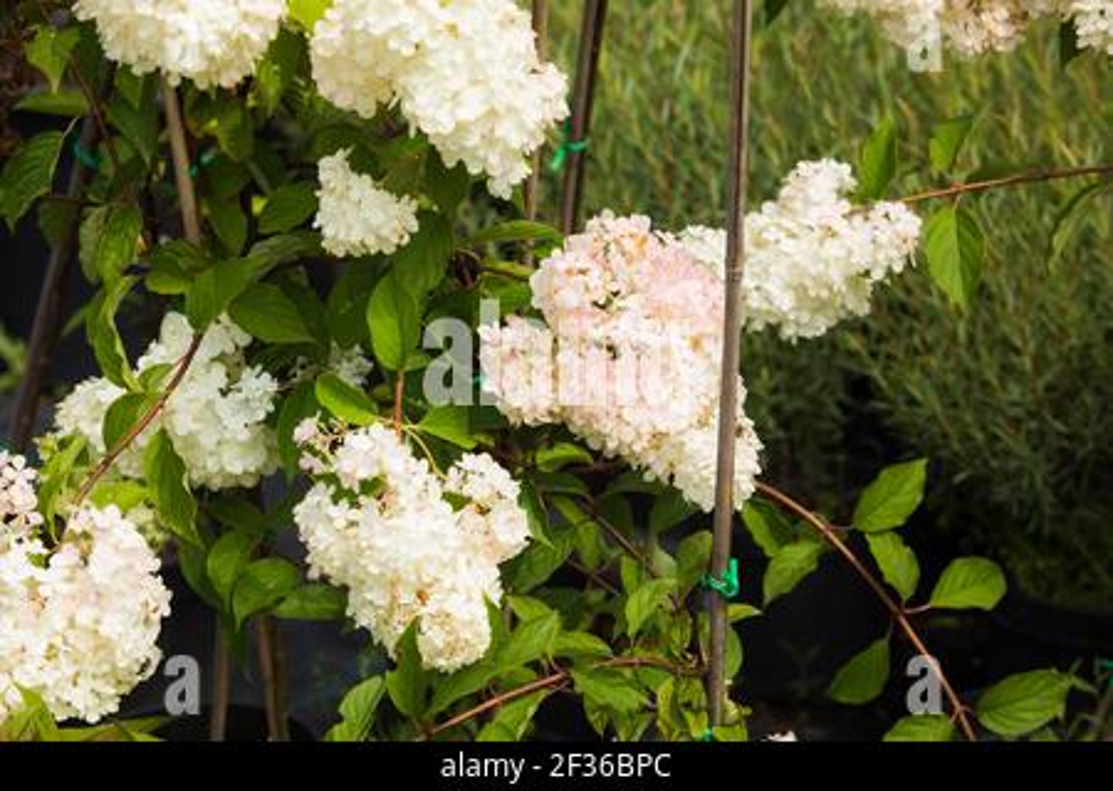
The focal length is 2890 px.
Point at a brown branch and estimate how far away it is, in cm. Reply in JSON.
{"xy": [550, 685], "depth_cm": 206.4}
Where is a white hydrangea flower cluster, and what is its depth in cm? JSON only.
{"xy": [624, 357], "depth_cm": 198.0}
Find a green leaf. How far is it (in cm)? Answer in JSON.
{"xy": [171, 488], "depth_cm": 202.8}
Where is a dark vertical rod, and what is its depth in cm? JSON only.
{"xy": [50, 302], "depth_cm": 236.9}
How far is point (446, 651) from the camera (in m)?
1.926
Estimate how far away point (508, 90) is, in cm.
192.5
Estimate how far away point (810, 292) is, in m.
2.103
